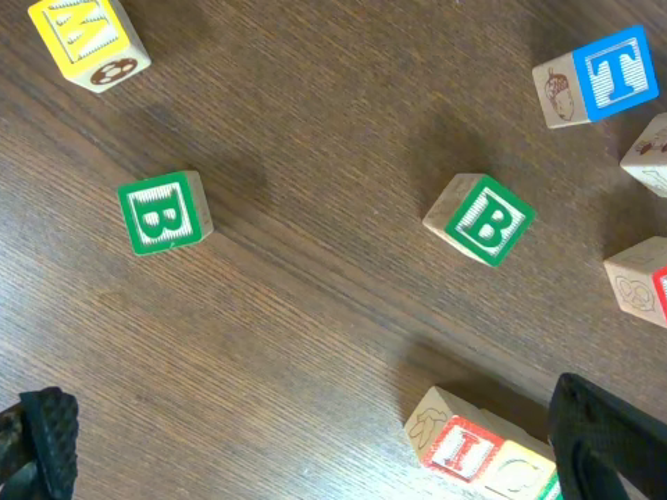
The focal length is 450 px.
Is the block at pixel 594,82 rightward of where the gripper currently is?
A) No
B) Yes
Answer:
B
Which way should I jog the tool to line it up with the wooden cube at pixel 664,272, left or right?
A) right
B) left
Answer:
A
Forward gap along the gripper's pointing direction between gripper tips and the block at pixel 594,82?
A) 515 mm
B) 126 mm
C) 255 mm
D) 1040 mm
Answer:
B
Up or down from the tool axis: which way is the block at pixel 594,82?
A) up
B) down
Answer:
A
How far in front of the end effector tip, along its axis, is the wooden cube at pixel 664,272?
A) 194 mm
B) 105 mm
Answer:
B
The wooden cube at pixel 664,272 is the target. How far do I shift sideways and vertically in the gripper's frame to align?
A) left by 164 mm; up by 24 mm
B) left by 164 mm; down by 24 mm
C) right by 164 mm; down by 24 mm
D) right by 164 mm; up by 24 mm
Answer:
C
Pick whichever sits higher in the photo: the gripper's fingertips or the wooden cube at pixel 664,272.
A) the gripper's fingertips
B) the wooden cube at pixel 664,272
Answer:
B
